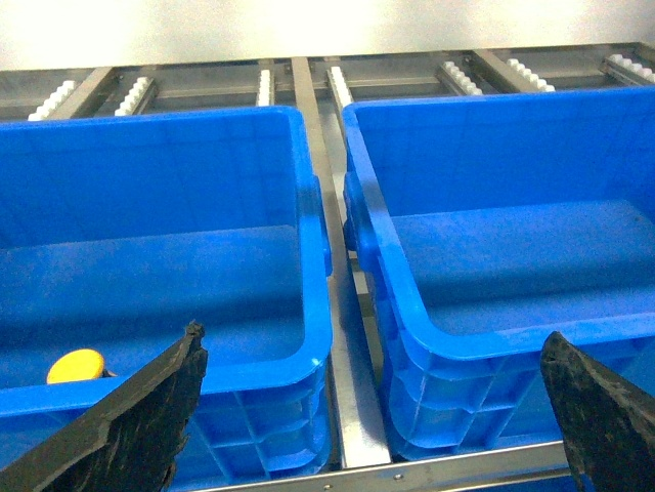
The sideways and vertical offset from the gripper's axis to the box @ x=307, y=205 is 3.4cm left and 5.3cm down.
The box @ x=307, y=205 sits 22.3cm from the gripper's fingertips.
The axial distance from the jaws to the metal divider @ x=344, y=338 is 22.9cm.
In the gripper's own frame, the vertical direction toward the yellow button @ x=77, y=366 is down.
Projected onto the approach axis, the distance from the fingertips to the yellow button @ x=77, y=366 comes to 14.3cm.
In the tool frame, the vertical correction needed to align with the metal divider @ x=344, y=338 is 19.6cm down.
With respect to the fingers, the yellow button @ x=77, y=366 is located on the left.
